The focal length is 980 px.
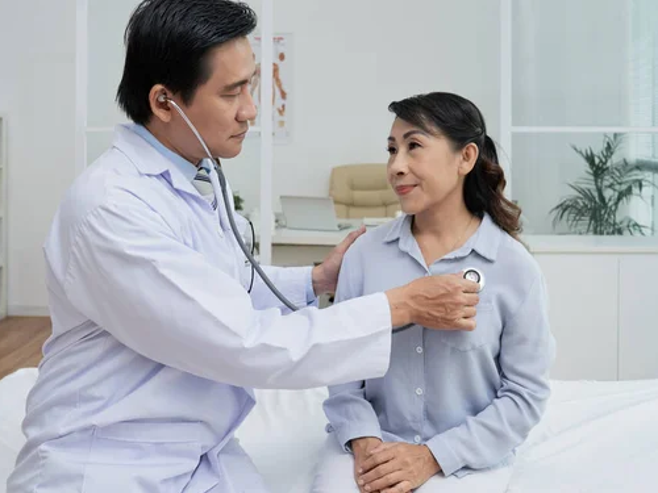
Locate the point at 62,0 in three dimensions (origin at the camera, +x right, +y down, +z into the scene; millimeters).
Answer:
(-1647, -1521, 6079)

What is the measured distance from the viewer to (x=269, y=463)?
1.97m

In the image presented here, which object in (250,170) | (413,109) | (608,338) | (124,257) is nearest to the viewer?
(124,257)

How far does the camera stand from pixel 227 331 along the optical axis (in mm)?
1469

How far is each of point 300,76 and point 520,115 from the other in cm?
316

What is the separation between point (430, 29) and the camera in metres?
7.10

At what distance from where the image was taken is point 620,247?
12.6ft

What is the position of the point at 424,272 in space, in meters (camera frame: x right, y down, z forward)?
(0.19, 0.05, 1.90)

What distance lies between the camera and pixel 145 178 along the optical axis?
1602 millimetres

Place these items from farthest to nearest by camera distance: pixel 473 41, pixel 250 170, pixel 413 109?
pixel 473 41 > pixel 250 170 > pixel 413 109

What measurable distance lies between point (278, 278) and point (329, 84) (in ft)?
17.2

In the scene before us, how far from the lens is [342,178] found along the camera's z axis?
275 inches

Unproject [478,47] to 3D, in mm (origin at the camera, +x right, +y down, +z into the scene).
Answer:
(1085, -1444, 7098)

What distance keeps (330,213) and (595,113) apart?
5.65 feet

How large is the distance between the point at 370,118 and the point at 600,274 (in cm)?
356

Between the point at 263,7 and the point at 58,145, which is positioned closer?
the point at 263,7

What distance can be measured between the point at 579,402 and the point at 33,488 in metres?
1.29

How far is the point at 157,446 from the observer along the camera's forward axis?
157 cm

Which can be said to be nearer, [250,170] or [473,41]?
[250,170]

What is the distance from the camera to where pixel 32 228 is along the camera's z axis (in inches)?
241

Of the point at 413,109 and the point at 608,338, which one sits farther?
the point at 608,338

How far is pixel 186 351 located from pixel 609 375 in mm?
2755

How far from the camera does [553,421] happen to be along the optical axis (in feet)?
7.15
